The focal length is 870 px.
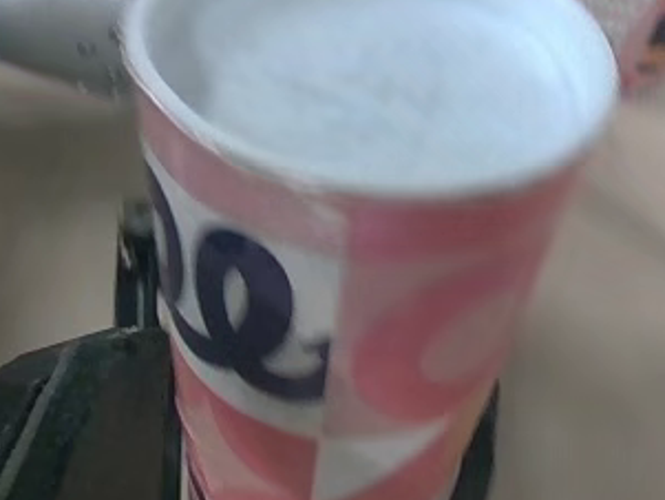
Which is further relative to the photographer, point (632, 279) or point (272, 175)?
point (632, 279)

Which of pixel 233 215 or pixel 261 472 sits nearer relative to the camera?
pixel 233 215

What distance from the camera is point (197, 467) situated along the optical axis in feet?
0.55

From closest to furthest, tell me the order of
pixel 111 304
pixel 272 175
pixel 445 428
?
1. pixel 272 175
2. pixel 445 428
3. pixel 111 304

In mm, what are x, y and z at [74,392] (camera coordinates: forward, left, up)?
(74, 22, -12)

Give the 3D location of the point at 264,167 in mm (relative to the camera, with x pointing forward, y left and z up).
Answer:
(106, 8, 10)

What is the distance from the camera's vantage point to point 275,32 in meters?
0.13

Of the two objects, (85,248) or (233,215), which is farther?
(85,248)

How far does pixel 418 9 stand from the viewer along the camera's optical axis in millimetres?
139

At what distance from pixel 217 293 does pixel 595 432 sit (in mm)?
153

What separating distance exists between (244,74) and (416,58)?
26mm

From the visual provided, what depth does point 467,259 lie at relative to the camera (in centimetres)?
11.5

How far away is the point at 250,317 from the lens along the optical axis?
125 millimetres

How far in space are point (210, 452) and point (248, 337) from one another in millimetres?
38

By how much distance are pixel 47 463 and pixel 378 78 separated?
7.9cm

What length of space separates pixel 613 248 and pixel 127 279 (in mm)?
161

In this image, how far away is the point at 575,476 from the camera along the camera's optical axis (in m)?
0.23

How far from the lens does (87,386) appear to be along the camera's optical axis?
0.247ft

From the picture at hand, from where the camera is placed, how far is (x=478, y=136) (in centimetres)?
12.0

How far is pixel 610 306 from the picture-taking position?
0.905ft

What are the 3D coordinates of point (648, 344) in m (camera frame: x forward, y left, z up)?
(0.266, -0.099, -0.029)

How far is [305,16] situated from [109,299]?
0.500 feet

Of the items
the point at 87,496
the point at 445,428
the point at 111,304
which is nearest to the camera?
the point at 87,496
